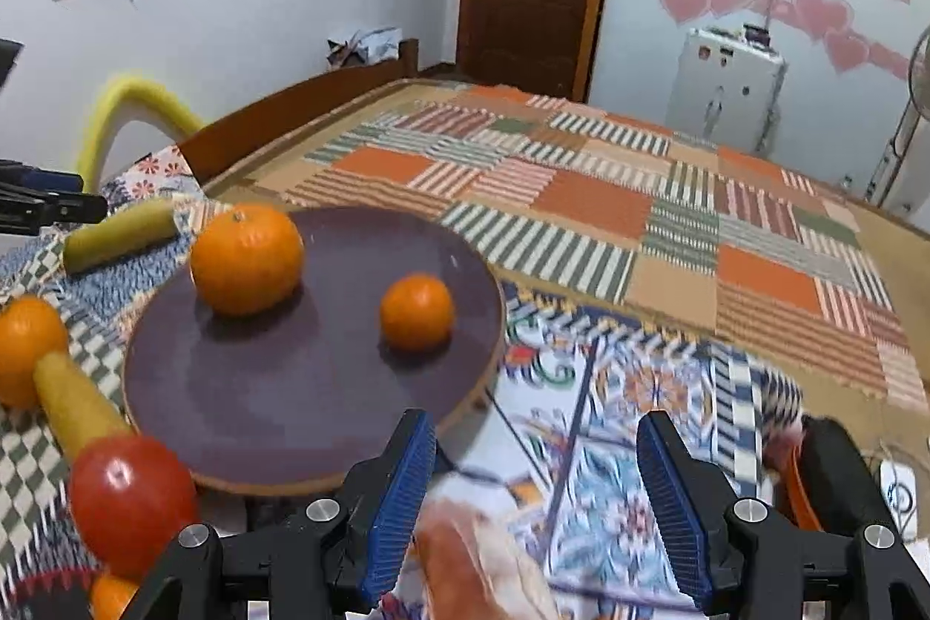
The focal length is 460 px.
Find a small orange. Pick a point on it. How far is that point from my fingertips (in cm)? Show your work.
Where the fingertips would meet: at (536, 438), depth ≈ 12.9 cm
Small orange: at (417, 311), depth ≈ 19.1 cm
Ahead = object depth - fingertip depth = 19.1 - 12.9 = 6.2 cm
Right of the fingertips ≈ -5.0 cm
Down from the fingertips ≈ -3.7 cm
Straight-line distance = sqrt(ahead^2 + right^2 + down^2) = sqrt(6.2^2 + (-5.0)^2 + (-3.7)^2) = 8.8 cm
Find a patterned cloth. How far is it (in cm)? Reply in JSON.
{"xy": [606, 413], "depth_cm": 20.5}
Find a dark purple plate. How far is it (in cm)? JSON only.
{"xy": [302, 398], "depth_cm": 17.8}
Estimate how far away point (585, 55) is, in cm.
178.5
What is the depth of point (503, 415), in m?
0.20
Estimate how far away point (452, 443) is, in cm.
18.5
